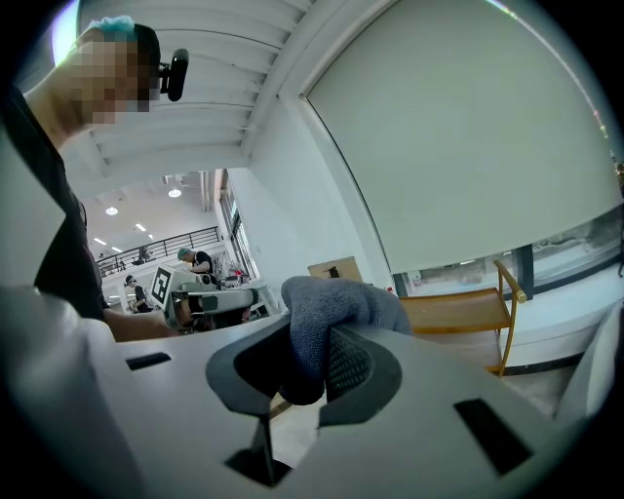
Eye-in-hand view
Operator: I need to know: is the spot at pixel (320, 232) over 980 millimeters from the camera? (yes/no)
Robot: Yes.
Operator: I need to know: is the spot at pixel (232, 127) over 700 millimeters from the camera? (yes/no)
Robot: Yes.
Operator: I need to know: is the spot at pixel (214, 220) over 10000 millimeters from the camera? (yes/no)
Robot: No.
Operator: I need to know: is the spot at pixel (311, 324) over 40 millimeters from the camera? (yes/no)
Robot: Yes.
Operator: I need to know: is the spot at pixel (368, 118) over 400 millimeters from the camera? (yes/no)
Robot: Yes.
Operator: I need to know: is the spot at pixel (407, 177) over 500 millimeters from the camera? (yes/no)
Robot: Yes.
